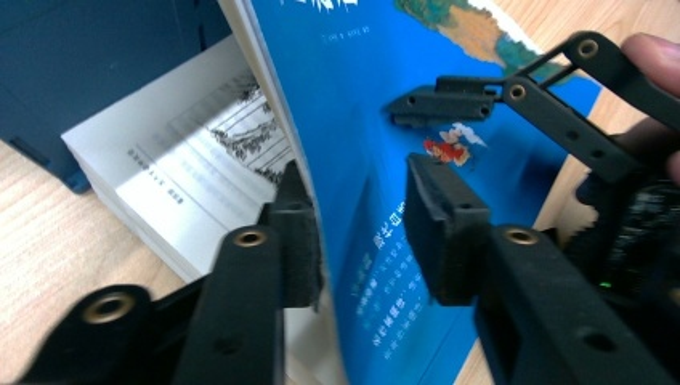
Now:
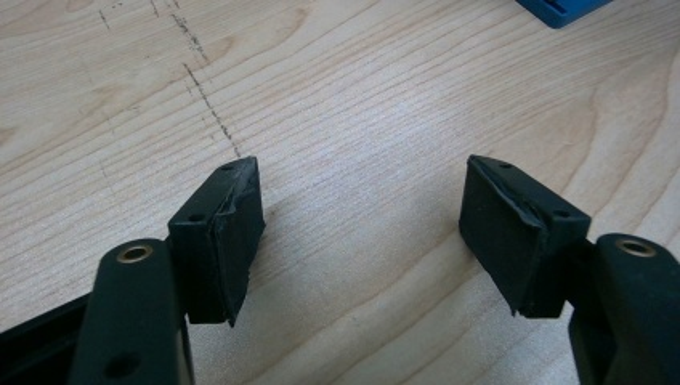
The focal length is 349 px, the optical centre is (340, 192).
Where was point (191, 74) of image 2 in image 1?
out of view
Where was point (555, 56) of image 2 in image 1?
[75, 220]
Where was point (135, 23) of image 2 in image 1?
out of view
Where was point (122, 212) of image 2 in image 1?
out of view
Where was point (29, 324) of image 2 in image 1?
on the gripper
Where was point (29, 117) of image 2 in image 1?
out of view
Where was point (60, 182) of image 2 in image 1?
out of view
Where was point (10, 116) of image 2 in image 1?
out of view
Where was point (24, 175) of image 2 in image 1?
out of view
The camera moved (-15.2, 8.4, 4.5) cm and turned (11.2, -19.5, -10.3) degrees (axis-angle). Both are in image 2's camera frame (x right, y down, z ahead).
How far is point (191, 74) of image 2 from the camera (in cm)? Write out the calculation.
In image 1: out of view, so can't triangulate
Estimated depth ~ 13.3 cm
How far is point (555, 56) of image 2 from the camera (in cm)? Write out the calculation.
In image 1: (75, 220)
Lens distortion: small
Corrected for the turn = (75, 220) rotated by (-11.2, 19.5, 10.3) degrees = (219, 248)
Shift in x = 219 - 555 = -336 px
Pixels from centre = 219 - 340 = -121 px
Depth = (focal length * move right - pixels from centre * move ahead) / shift = (349 * (-15.2) - (-121) * 4.5) / (-336) = (-5304.8 - (-544.5)) / (-336) = -4760.3 / (-336) = 14.2 cm
